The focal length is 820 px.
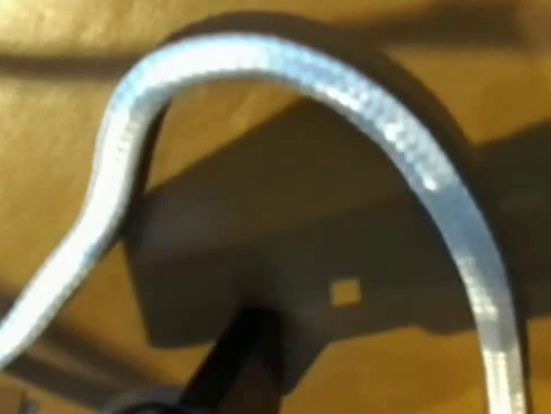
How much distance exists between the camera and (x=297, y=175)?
0.134 metres

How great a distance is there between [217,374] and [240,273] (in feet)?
0.083

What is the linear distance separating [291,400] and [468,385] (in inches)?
1.40

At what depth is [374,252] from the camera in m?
0.137

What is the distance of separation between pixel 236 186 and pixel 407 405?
0.179 feet

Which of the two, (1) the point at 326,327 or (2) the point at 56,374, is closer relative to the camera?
(1) the point at 326,327

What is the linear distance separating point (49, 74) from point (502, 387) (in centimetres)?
9.2

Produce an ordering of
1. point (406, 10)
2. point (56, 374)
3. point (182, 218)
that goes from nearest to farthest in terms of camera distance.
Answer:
point (406, 10)
point (182, 218)
point (56, 374)

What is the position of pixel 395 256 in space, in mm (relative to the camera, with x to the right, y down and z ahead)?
(20, 8, 137)

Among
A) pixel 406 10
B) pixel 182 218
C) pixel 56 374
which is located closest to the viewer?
pixel 406 10

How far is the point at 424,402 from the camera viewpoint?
0.500 feet

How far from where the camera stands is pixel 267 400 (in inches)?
5.56

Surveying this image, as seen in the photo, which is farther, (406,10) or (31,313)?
(31,313)

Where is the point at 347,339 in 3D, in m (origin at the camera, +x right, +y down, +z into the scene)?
(0.013, 0.024, 0.149)

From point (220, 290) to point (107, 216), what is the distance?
24mm

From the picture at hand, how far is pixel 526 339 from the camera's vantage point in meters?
0.138

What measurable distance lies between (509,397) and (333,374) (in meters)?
0.033

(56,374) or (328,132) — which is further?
(56,374)

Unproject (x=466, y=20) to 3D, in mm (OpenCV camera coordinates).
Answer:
(27, -26, 113)

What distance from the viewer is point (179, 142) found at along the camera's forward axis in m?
0.136

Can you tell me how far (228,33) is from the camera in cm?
12.3

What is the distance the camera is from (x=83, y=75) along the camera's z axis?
135 millimetres

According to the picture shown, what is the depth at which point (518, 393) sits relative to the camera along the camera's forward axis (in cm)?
13.9
